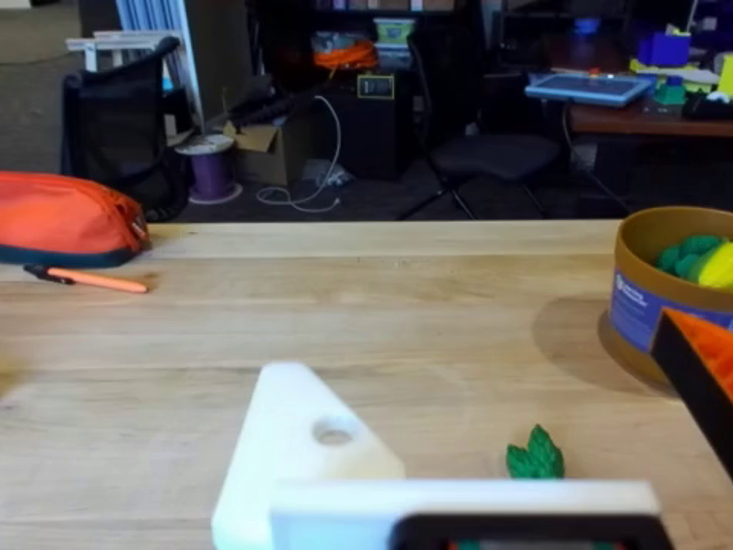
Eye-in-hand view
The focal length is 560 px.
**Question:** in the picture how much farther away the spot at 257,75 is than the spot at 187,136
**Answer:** 0.77 m

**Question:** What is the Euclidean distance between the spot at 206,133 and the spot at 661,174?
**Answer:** 2.69 m

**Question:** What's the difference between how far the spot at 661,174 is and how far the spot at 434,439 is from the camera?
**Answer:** 2.85 m

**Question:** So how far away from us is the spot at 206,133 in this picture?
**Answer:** 3.29 m

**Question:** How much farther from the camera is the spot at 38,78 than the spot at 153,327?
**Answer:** 5.08 m

